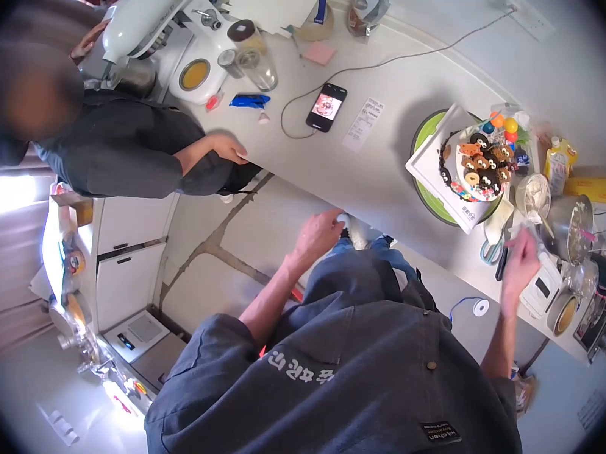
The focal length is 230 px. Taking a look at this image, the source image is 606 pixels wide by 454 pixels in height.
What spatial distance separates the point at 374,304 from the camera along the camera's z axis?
12.89 inches

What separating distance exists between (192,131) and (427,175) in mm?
670

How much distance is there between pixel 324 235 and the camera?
1.498 feet

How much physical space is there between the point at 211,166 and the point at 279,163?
23.5 cm

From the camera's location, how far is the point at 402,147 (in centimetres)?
58.4

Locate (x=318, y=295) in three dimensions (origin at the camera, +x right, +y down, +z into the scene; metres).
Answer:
(0.030, 0.135, 0.448)

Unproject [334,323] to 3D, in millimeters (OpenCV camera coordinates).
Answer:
(40, 123, 277)

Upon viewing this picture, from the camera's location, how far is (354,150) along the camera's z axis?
23.93 inches

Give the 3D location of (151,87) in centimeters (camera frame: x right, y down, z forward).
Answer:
(-55.6, -50.6, 60.5)

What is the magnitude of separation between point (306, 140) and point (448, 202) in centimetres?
41.4

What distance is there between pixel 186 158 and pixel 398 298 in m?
0.62

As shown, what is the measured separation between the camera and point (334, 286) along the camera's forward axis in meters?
0.45

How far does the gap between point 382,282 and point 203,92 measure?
75.6cm

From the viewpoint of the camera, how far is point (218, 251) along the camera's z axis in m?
1.59

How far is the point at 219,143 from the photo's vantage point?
62.5 cm

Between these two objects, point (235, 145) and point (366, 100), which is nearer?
point (366, 100)

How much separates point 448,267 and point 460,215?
23.9 centimetres

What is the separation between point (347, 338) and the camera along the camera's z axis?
0.25m

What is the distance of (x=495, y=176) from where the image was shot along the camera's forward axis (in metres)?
0.34
